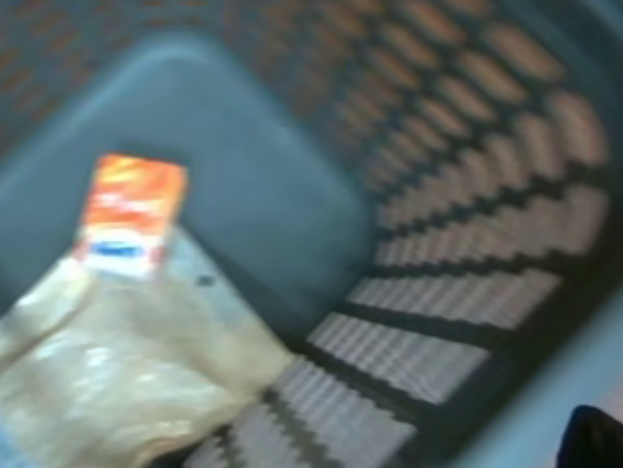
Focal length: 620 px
Question: Compared with 11 cm, is the orange carton at 137,189 wider? Write 1 for yes and 0 for no.
Answer: 0

Question: The orange carton at 137,189: which way does the grey basket at 428,75 have to move to get there, right or left?
Answer: left

Question: For reaching the grey basket at 428,75, does the orange carton at 137,189 go up or down in the picture?
Answer: up

